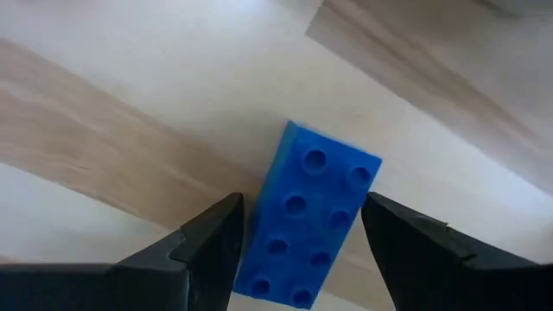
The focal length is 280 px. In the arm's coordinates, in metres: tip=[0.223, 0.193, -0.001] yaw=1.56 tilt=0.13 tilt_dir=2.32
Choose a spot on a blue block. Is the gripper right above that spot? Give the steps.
Blue block: pixel (323, 171)
Spot straight below the gripper: (307, 204)
Gap right in the image ≈ 0.003 m
Gap up in the image ≈ 0.017 m
Image right, in the arm's axes = (cos(yaw), sin(yaw)) = (cos(1.56), sin(1.56)) = (0.011, 1.000)
Image up, in the arm's axes = (-sin(yaw), cos(yaw)) = (-1.000, 0.011)
Move = gap right × image right + gap up × image up = 0.003 × (0.011, 1.000) + 0.017 × (-1.000, 0.011) = (-0.017, 0.003) m
New position = tip + move = (0.223, 0.193) + (-0.017, 0.003) = (0.206, 0.196) m
Length of the move = √((-0.017)² + 0.003²) = 0.017 m
Lined up (within 0.02 m)? 0.017 < 0.02, so yes
